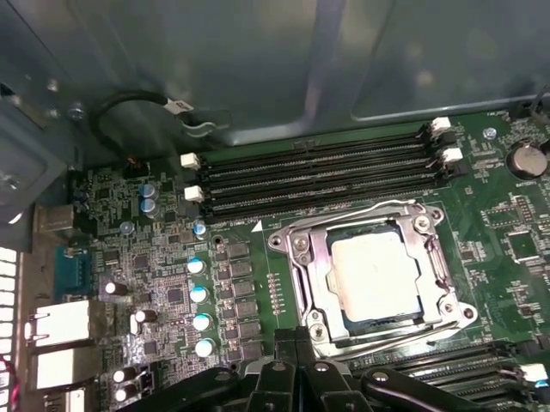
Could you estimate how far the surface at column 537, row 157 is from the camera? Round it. about 8 inches
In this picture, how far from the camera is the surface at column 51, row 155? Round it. about 6 inches
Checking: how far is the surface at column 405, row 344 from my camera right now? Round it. about 7 inches
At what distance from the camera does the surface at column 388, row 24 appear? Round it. about 6 inches
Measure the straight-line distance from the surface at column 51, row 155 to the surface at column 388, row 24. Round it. about 6 inches
